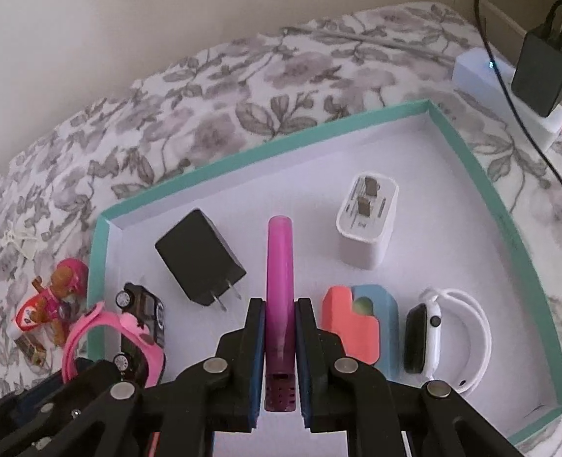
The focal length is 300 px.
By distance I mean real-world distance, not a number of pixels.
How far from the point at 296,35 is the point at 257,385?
1.263ft

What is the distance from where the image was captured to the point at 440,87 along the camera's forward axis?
0.764 ft

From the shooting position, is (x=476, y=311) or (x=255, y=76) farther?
(x=255, y=76)

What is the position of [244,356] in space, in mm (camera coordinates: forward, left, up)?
(83, 11, -38)

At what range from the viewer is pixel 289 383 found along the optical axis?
103 millimetres

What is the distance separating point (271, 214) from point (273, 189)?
2.1 cm

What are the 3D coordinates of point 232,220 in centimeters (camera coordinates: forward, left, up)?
(22.2, 3.6, 0.6)

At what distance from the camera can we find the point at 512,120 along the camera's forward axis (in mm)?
191

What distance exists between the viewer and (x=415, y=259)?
17.4 cm

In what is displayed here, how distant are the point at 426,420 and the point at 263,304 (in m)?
0.07

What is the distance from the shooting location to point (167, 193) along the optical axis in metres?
0.23

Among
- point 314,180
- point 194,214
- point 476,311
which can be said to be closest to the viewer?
point 476,311

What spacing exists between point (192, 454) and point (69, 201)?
14.16 inches

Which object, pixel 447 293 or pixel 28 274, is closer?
pixel 447 293

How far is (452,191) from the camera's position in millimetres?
186

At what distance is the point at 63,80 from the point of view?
39.3 cm

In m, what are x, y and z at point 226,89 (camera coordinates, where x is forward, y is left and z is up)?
(0.306, 0.059, 0.153)

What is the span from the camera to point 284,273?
117 mm

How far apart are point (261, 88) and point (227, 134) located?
7.0 cm

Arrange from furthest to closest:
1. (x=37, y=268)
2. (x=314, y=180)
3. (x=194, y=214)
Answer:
(x=37, y=268)
(x=314, y=180)
(x=194, y=214)

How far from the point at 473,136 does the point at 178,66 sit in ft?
1.25

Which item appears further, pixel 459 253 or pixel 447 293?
pixel 459 253

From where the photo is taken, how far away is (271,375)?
103 millimetres
